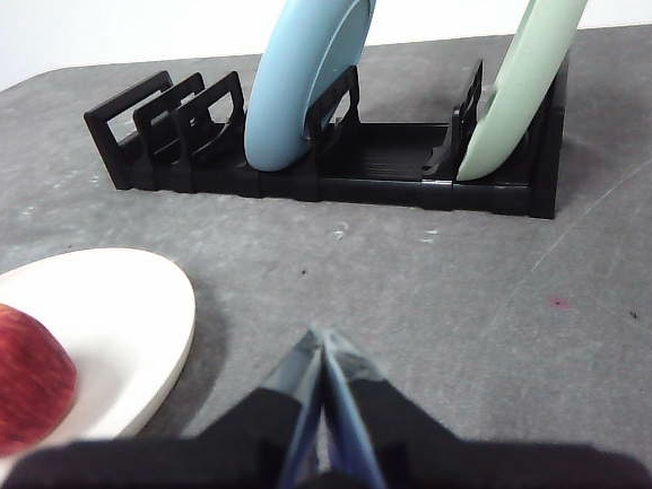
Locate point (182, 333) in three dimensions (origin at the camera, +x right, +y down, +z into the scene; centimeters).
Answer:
(-8.3, 5.1, 29.3)

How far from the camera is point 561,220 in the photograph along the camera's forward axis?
0.345m

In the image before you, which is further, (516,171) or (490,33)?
(490,33)

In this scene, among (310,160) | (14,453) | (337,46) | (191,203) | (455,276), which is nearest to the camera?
(14,453)

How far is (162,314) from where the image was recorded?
12.68 inches

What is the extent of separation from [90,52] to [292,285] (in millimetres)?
810

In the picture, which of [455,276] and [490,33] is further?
[490,33]

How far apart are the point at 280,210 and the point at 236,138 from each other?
14.5cm

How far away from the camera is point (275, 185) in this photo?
42.8 centimetres

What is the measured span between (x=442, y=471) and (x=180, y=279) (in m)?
0.295

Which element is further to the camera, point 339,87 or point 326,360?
point 339,87

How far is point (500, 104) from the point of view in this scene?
0.965 ft

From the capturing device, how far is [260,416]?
0.281 feet

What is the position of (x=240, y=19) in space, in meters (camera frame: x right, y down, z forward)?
(-0.135, -0.353, 0.801)

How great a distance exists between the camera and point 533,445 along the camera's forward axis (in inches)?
2.31

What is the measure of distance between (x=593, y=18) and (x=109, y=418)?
689 millimetres

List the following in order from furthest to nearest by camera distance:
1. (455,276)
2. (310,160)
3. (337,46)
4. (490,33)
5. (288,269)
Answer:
(490,33) > (310,160) > (337,46) > (288,269) > (455,276)

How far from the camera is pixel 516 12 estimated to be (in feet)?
2.184

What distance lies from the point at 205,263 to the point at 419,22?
20.36 inches

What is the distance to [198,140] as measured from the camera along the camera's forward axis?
493 mm

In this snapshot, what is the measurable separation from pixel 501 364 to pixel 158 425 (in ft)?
0.589

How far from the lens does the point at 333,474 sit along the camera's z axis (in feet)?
0.279

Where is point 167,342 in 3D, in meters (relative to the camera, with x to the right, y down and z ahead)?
(-0.092, 0.057, 0.298)
